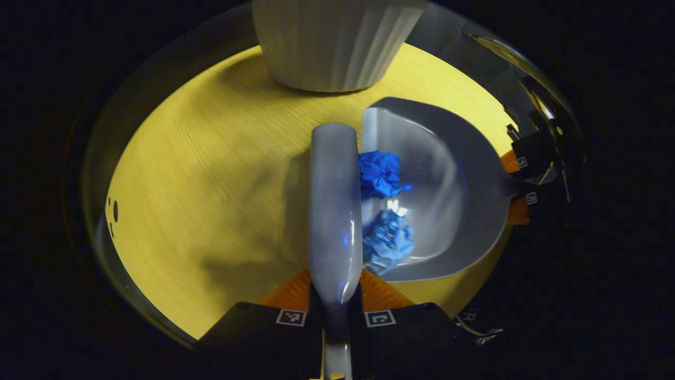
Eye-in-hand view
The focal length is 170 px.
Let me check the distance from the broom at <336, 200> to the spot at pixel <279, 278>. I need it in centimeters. ~10.9 cm.
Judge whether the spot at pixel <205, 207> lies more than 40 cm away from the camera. No.
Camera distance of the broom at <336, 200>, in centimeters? ~10.9 cm.
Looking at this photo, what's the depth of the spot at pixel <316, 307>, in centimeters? ~7.8 cm.
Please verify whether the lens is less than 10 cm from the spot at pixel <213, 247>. No.
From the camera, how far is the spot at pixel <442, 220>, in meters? ~0.166 m.
